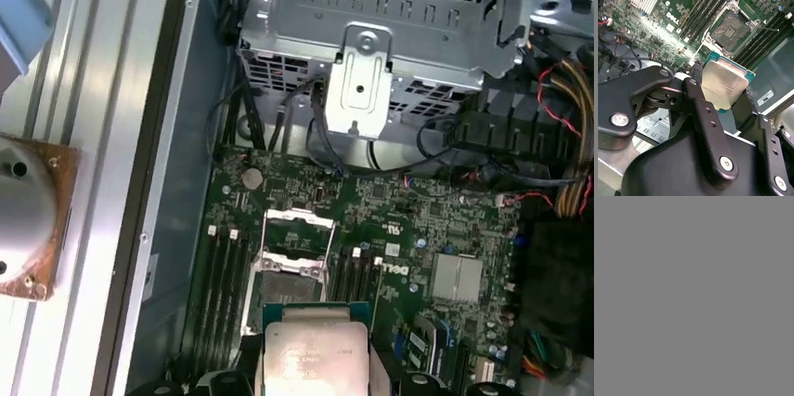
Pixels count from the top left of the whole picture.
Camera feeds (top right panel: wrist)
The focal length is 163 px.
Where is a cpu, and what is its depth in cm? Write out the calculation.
Position in the image: (723, 87)
Opposite edges: (702, 71), (740, 94)
Span in pixels = √((740 − 702)² + (94 − 71)²) = 44 px
Actual span ≈ 4.2 cm
Depth = focal length × actual span / span in pixels = 163 × 4.2 / 44 = 15.6 cm
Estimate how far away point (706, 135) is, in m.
0.070
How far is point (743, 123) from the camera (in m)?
0.133
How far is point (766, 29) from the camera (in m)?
0.306
